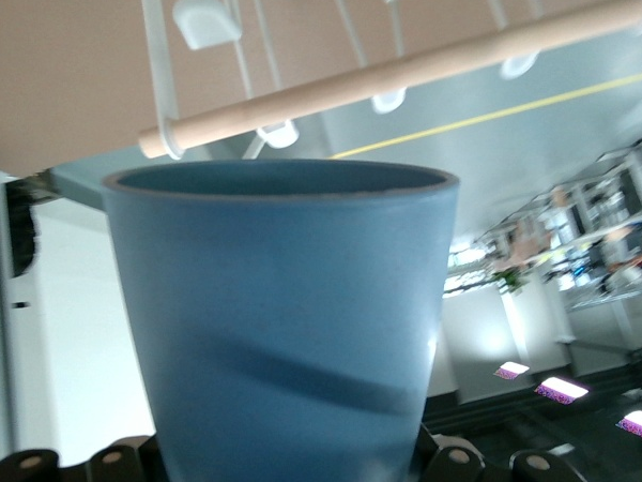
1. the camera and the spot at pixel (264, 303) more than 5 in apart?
no
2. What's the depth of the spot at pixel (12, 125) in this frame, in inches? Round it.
17 in
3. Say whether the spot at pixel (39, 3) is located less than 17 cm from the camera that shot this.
no
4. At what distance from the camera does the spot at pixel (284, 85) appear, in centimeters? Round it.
47 cm
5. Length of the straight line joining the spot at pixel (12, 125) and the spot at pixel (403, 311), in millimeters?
514 mm
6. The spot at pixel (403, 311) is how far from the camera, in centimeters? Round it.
8 cm
